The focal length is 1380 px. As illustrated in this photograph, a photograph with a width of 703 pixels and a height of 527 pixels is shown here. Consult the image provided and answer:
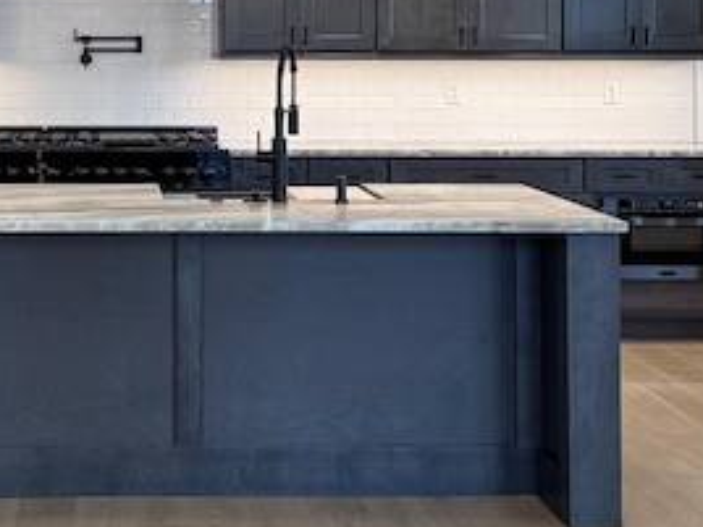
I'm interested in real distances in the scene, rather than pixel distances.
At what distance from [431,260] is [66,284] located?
103 centimetres

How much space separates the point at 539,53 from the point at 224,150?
1.60m

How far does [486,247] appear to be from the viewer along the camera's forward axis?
3999 millimetres

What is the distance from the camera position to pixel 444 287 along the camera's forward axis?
3.99 meters

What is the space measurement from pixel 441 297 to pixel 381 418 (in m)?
0.38

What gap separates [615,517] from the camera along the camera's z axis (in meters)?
3.86

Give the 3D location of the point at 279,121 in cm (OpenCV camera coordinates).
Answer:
(-21, -42, 404)

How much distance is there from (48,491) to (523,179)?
3100mm

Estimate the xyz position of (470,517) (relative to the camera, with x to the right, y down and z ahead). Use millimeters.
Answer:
(319, 692, 3929)

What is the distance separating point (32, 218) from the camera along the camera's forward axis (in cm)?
339

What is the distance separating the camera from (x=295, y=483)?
4.02 metres

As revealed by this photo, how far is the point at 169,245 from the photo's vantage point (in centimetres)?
381

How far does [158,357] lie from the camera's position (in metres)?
3.86

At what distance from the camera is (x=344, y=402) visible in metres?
3.98

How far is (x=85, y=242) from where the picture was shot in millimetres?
3790

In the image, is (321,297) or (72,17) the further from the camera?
(72,17)

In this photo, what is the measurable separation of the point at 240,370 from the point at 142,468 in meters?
0.39

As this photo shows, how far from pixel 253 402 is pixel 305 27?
2.96 m

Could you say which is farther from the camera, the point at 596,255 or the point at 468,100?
the point at 468,100

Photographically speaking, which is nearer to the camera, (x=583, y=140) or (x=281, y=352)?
(x=281, y=352)

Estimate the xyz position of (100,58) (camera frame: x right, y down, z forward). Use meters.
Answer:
(-1.23, -1.00, 6.63)
